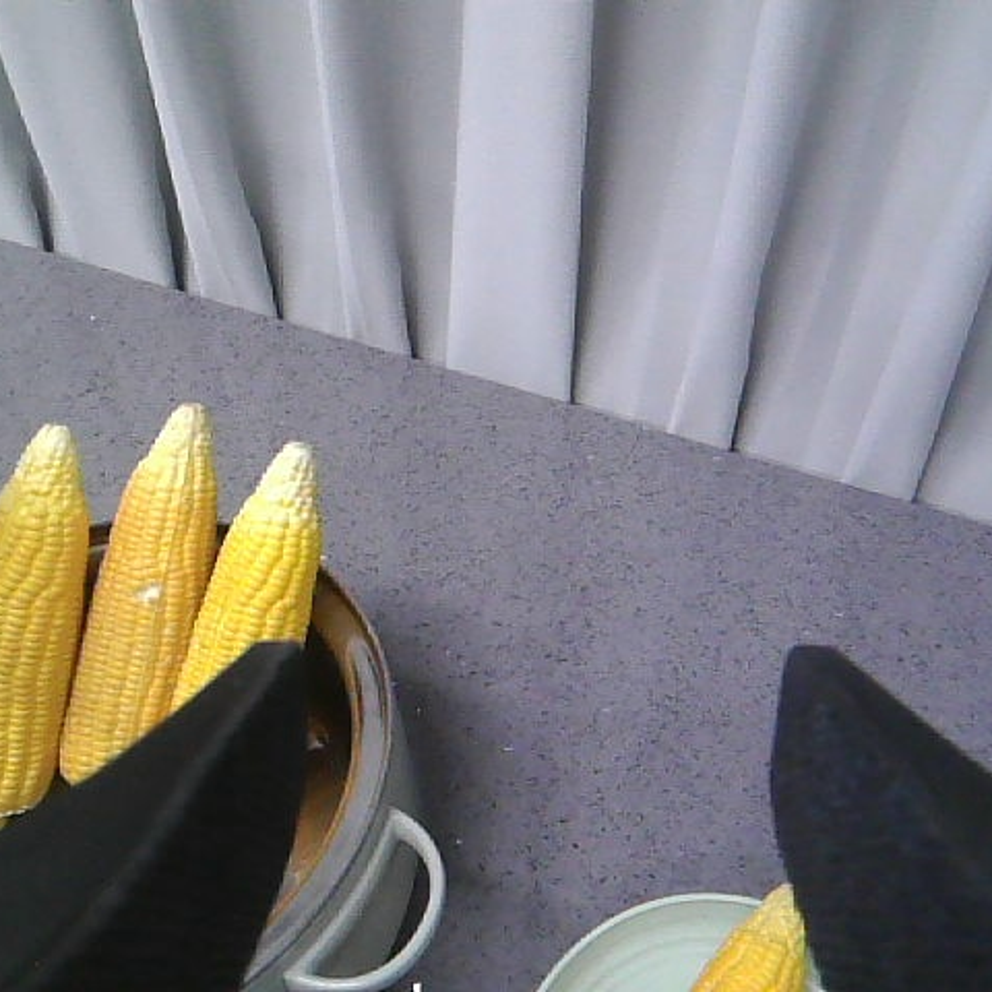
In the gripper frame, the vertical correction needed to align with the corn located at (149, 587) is 13.9 cm down.
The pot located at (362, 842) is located 29.9 cm from the end effector's fingertips.
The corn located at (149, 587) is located 36.9 cm from the end effector's fingertips.
